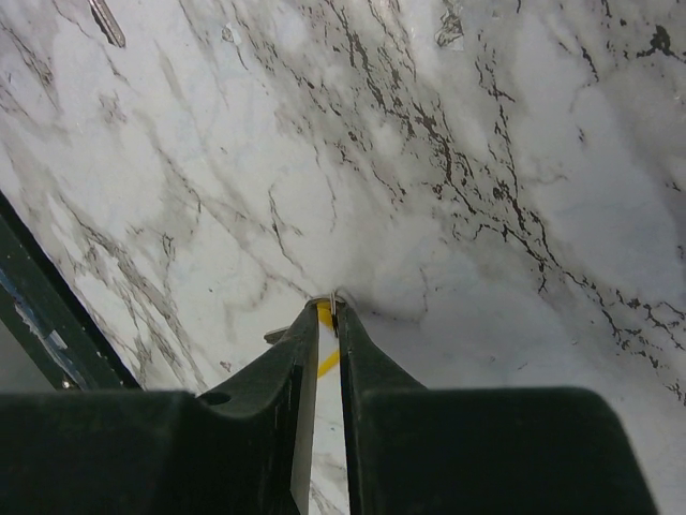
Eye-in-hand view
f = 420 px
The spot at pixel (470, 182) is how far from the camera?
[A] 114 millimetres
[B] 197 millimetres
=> [A]
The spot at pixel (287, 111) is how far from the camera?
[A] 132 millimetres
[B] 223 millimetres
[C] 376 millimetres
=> [A]
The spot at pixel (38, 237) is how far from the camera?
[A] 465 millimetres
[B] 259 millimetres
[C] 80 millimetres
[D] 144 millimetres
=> [B]
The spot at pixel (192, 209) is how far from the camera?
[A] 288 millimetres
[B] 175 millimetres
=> [B]
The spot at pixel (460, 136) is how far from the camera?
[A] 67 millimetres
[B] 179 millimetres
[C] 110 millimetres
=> [C]
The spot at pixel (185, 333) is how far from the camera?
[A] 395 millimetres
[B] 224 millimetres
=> [B]
